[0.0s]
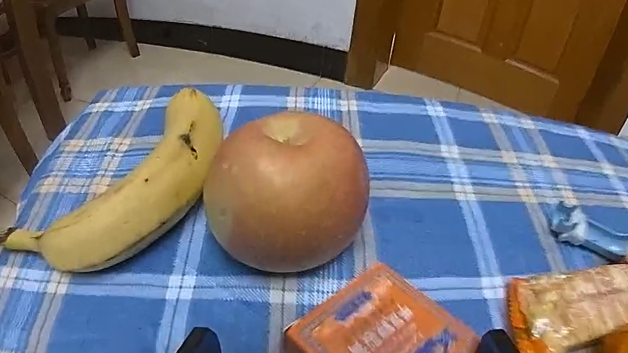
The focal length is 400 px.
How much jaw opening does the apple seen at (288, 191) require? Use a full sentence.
The true width of the apple seen at (288, 191) is 3 inches.
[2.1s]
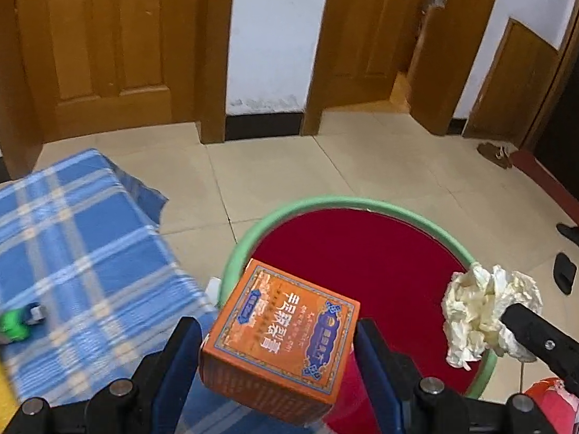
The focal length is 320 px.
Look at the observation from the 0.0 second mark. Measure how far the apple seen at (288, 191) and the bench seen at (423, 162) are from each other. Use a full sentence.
The real-world distance between the apple seen at (288, 191) and the bench seen at (423, 162) is approximately 5 inches.
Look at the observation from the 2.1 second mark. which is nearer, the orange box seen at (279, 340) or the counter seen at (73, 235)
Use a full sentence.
Weighing the orange box seen at (279, 340) against the counter seen at (73, 235) for camera distance, the nearer is the orange box.
